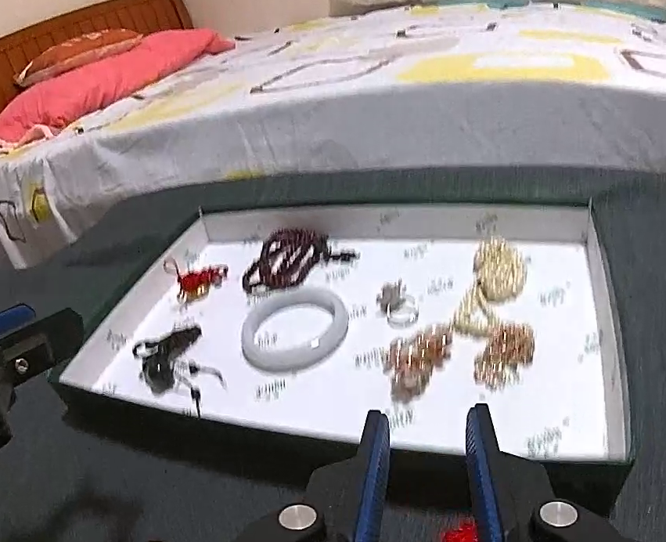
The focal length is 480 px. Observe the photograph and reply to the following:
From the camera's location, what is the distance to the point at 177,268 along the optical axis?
0.393m

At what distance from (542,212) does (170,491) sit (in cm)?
29.4

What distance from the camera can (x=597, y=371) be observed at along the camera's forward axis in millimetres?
217

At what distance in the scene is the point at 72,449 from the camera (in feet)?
0.852

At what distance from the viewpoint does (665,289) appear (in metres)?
0.259

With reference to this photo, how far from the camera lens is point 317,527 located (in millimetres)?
74

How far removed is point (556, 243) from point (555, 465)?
20.5 centimetres

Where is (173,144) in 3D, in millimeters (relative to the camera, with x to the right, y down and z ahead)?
(-242, -187, 671)

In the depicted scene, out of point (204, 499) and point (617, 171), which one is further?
point (617, 171)

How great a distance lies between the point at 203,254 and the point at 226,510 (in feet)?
0.848

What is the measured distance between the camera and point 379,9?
172.8cm

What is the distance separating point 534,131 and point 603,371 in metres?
0.321

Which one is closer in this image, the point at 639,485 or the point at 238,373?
the point at 639,485

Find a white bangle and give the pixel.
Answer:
(295, 339)

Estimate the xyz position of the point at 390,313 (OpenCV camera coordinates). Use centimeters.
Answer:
(3.6, 2.6, 29.5)

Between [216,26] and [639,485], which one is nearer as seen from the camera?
[639,485]

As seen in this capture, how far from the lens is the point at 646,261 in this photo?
290mm

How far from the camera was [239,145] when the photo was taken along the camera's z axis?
61.9cm
